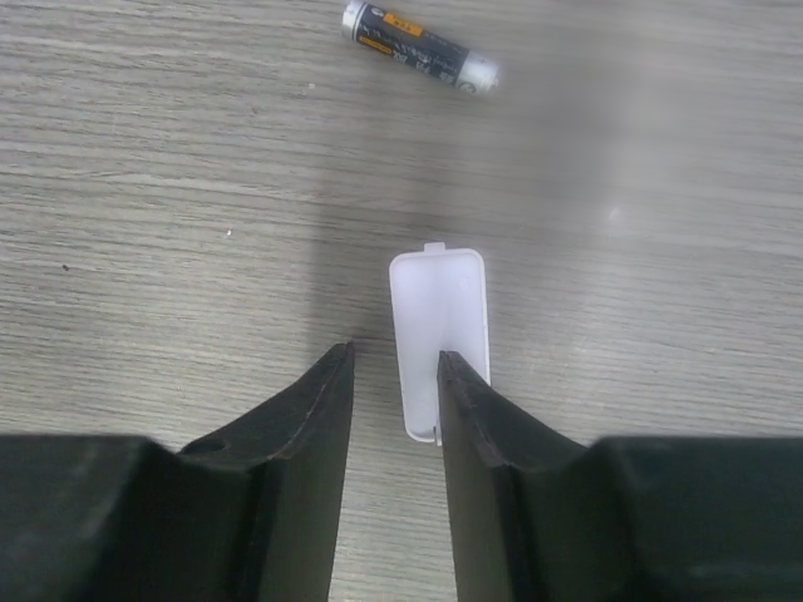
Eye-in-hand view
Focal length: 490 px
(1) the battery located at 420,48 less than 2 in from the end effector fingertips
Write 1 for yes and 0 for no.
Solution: 0
